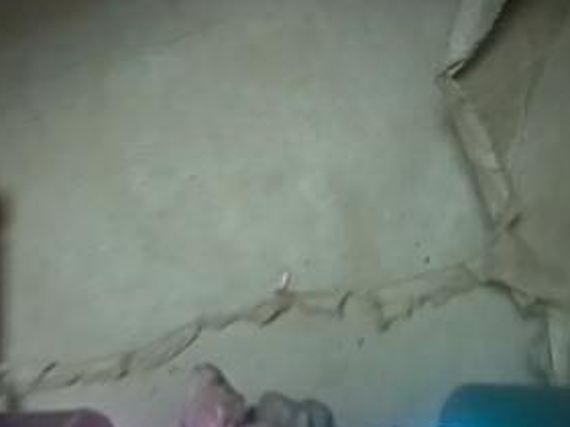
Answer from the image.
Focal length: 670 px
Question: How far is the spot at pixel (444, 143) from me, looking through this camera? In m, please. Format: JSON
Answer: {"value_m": 0.132}

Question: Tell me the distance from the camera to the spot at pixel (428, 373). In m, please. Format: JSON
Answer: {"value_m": 0.127}

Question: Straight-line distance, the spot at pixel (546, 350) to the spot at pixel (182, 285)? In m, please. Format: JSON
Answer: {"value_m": 0.070}

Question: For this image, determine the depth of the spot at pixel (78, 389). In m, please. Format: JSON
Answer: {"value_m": 0.132}

